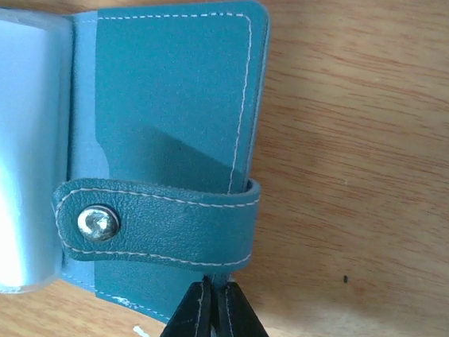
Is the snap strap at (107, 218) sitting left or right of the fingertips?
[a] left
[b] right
a
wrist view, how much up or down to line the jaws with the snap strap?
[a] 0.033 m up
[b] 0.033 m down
a
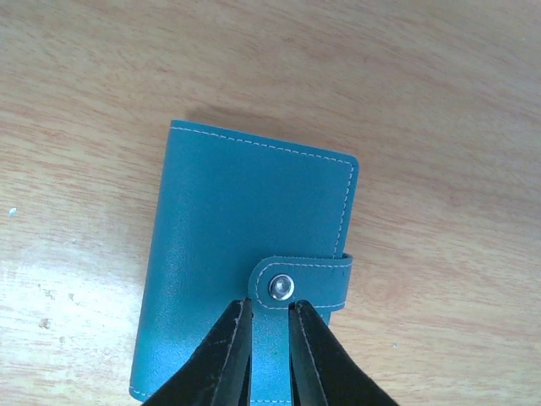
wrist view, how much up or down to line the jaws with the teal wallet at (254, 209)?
0.018 m up
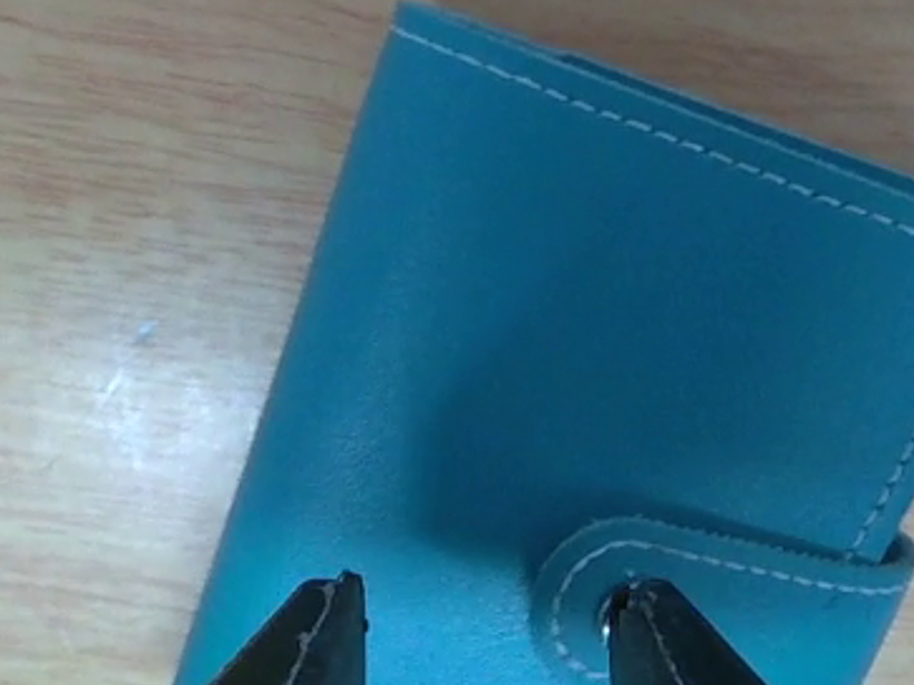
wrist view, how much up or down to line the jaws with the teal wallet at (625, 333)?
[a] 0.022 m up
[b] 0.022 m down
a
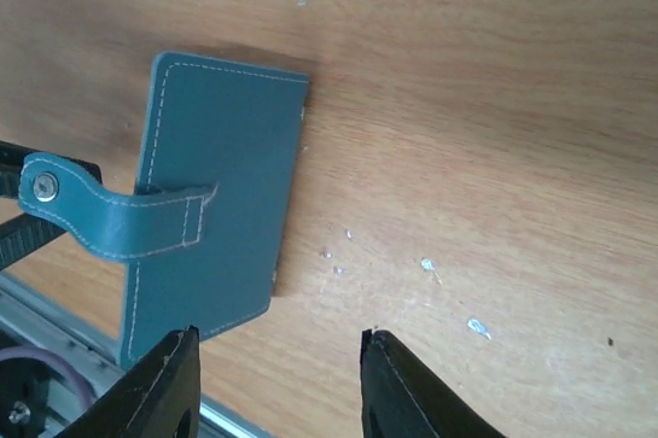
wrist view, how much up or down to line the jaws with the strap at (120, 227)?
0.006 m up
